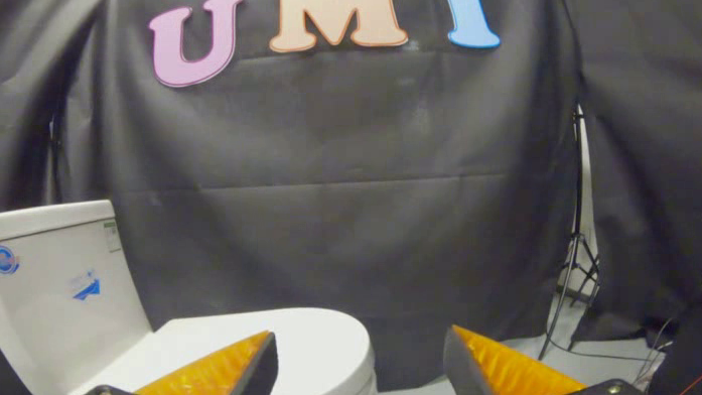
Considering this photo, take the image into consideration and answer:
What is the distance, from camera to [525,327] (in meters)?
0.973

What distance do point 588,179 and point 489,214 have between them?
0.529 metres

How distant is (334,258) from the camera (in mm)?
890

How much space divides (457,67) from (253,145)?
0.675m

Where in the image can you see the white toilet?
(232, 326)

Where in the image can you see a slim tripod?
(576,258)

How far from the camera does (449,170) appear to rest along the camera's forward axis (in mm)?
907

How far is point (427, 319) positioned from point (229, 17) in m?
1.262

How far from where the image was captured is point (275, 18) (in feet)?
2.885

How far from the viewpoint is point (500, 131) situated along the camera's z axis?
90.6cm

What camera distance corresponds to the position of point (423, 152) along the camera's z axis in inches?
35.75

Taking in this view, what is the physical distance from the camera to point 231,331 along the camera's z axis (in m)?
0.518

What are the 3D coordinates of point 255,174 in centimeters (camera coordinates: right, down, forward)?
(-26.1, -7.2, 87.5)

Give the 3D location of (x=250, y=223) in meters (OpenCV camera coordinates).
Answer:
(-0.276, 0.079, 0.875)

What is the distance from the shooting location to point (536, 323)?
3.208ft

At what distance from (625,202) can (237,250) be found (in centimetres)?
130.6

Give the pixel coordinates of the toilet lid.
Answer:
(314,359)
